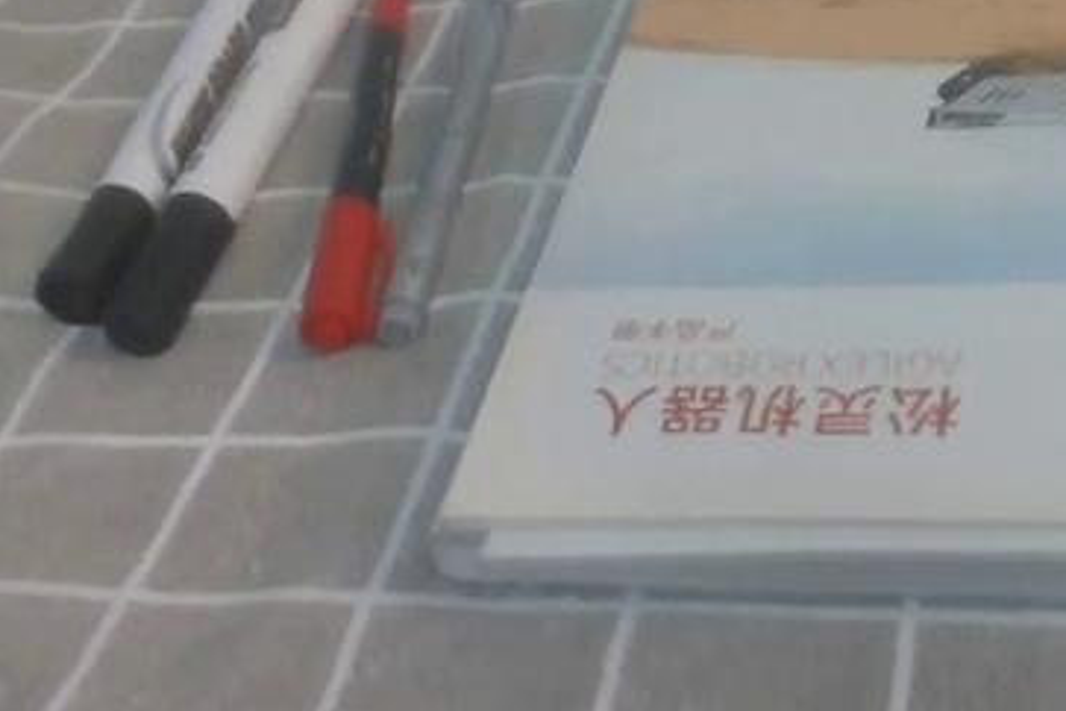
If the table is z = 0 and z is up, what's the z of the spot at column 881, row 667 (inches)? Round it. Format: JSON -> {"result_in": 0}
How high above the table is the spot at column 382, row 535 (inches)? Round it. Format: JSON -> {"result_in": 0}
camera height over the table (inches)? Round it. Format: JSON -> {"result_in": 9}
